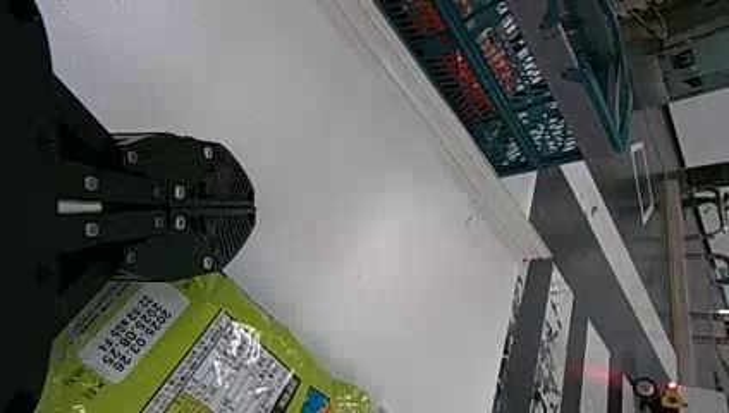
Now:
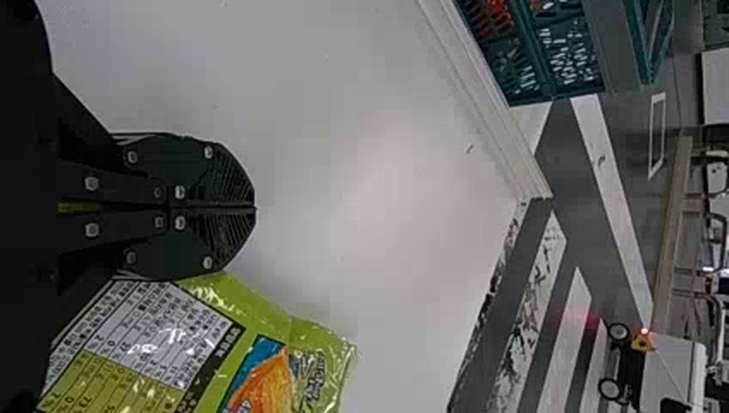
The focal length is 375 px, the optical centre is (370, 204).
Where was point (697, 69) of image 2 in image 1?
[666, 117]
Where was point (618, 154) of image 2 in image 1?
[608, 203]
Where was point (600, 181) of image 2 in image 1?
[596, 230]
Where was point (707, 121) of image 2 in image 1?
[688, 164]
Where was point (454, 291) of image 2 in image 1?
[470, 359]
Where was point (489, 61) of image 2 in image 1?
[476, 139]
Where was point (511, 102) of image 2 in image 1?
[500, 173]
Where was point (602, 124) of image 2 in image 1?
[589, 176]
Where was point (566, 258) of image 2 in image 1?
[576, 312]
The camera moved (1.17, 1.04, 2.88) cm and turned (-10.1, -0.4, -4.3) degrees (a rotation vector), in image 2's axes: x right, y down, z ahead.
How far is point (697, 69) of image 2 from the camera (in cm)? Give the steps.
Same point in image 1: (666, 117)
Lens distortion: small
With the camera's turn undone = (666, 117) rotated by (10.1, 0.4, 4.3) degrees = (695, 68)
Parallax in x = 695 − 697 = -2 px, too small to triangulate
Depth by eye ≈ 726.0 cm
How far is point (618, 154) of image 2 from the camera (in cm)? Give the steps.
Same point in image 1: (608, 203)
Lens distortion: small
With the camera's turn undone = (608, 203) rotated by (10.1, 0.4, 4.3) degrees = (616, 155)
Parallax in x = 616 − 618 = -2 px, too small to triangulate
Depth by eye ≈ 376.2 cm
